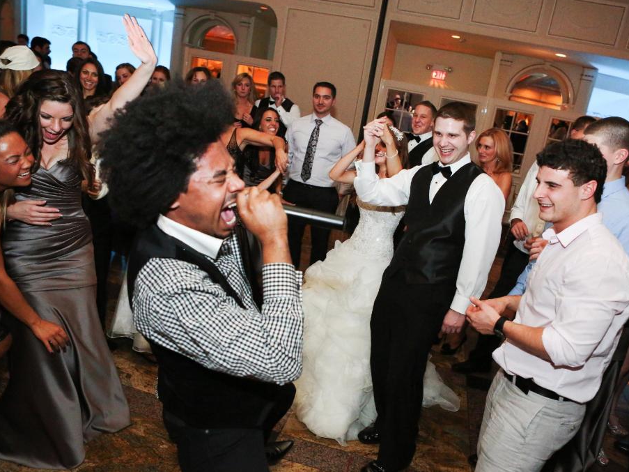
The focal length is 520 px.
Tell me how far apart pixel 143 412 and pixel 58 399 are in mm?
505

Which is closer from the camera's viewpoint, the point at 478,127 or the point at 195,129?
the point at 195,129

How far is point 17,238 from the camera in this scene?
2.12 metres

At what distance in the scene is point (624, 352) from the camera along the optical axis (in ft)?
7.23

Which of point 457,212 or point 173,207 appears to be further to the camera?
point 457,212

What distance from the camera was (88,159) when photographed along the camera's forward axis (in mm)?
2275

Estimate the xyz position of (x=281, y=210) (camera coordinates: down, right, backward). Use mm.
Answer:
(-60, -80, -1244)

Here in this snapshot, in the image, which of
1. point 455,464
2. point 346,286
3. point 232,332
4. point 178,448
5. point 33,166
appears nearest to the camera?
point 232,332

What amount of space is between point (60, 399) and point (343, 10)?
693cm

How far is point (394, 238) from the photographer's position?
366 cm

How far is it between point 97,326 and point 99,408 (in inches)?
15.6

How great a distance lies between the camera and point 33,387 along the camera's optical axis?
7.11 ft

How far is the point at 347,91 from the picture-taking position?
7.85 meters

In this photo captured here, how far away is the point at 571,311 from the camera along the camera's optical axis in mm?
1483

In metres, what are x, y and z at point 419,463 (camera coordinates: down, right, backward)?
(1.10, 0.51, -2.51)

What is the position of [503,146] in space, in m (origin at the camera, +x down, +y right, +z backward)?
(-0.66, 1.39, -3.78)

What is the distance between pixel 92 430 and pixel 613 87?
33.6 ft

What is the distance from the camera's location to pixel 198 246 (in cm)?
127

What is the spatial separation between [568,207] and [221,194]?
1.08m

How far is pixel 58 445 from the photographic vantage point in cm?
218

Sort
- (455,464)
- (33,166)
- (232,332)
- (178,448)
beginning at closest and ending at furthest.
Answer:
(232,332) → (178,448) → (33,166) → (455,464)

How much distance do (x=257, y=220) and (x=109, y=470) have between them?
1.59 meters

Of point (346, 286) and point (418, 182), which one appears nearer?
point (418, 182)
